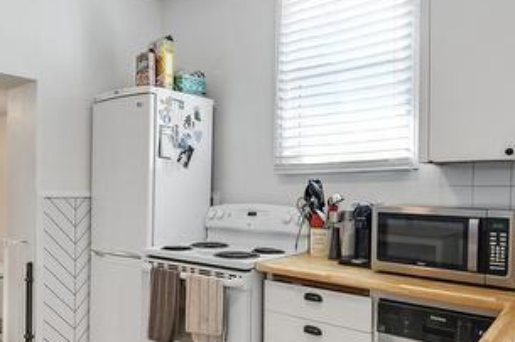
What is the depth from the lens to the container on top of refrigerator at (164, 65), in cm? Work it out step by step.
Opposite edges: (166, 35), (166, 88)
Real size across the line of sight ~ 33.2 cm
Size in pixels = 88 - 35 = 53 px
Focal length ~ 460 px
Depth = focal length * real size / size in pixels = 460 * 33.2 / 53 = 288.2 cm
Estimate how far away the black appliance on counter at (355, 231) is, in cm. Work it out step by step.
Opposite edges: (357, 203), (355, 265)
Real size across the line of sight ~ 30.2 cm
Size in pixels = sqrt((357 - 355)**2 + (265 - 203)**2) = 62 px
Depth = focal length * real size / size in pixels = 460 * 30.2 / 62 = 224.1 cm
